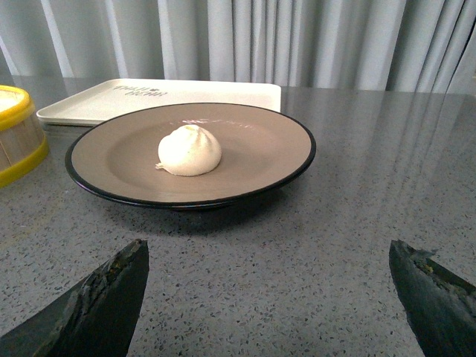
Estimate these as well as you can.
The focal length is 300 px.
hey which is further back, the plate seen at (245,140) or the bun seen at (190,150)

The plate is deeper.

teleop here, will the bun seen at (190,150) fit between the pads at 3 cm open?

no

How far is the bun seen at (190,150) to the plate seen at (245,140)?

Just about 0.084 m.

